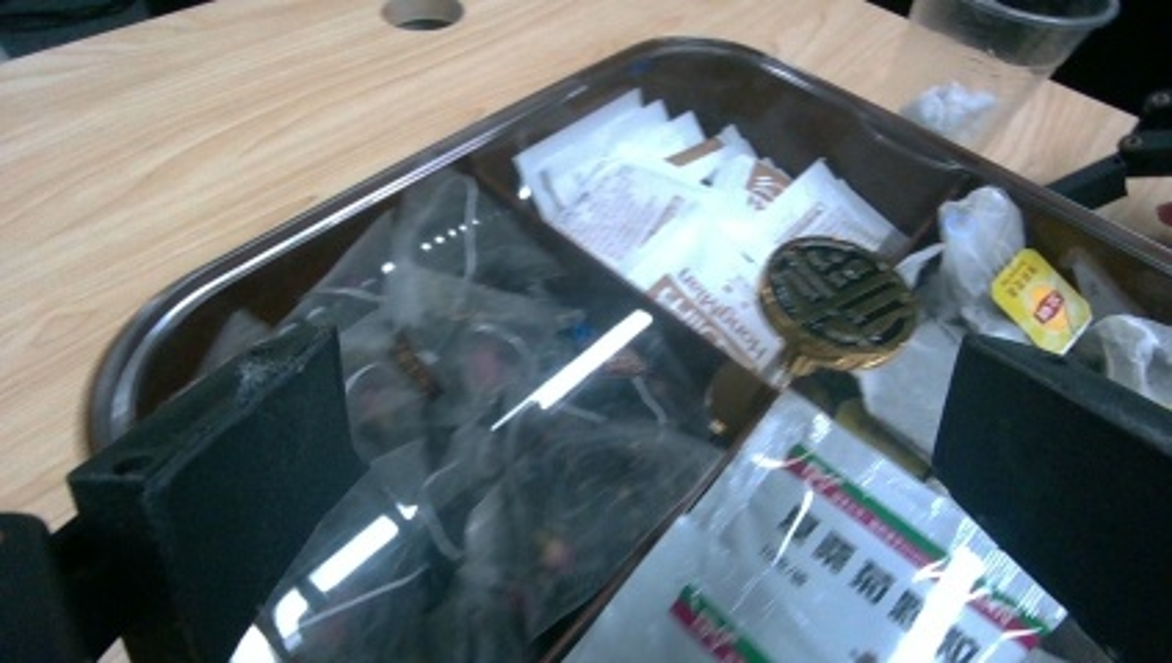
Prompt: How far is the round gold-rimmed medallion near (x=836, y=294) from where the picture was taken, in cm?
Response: About 12.6 cm.

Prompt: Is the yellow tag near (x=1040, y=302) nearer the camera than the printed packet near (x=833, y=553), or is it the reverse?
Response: The printed packet.

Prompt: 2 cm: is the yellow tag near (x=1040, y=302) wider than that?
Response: Yep.

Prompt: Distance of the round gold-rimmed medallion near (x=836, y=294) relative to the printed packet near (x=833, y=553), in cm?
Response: About 5.7 cm.

